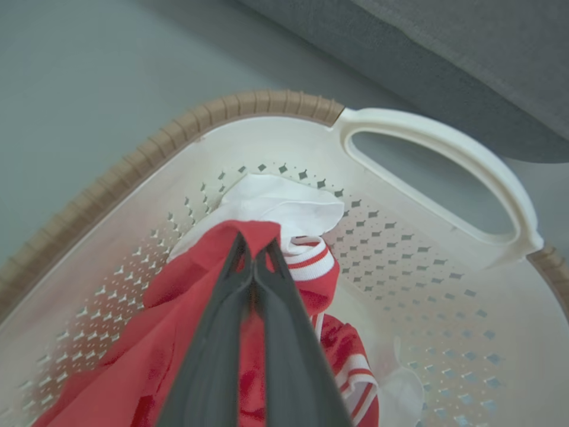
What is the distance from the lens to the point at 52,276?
0.317 ft

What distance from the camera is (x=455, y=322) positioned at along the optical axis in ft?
0.596

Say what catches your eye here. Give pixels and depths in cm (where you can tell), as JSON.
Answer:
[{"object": "cream perforated plastic basket", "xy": [256, 101], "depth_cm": 13.0}, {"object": "soft red fabric garment", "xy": [178, 279]}]

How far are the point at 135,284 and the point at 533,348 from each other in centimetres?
21.3

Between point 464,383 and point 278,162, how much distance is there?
0.167m

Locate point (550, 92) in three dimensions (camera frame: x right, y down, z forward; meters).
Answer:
(0.192, -0.087, 0.222)

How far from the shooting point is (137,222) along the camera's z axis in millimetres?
130

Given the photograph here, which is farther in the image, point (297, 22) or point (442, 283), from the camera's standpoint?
point (297, 22)

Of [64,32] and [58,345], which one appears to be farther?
[64,32]

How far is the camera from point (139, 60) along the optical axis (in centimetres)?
30.3

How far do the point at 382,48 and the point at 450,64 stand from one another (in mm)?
53

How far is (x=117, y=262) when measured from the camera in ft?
0.434

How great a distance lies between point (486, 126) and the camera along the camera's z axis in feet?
0.860

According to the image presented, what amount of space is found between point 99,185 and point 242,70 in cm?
27.3

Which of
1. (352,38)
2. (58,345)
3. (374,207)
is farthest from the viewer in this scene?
(352,38)

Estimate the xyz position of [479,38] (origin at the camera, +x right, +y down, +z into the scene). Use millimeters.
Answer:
(137, -123, 215)

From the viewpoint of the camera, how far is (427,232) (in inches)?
6.63

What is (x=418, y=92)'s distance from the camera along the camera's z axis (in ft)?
0.875
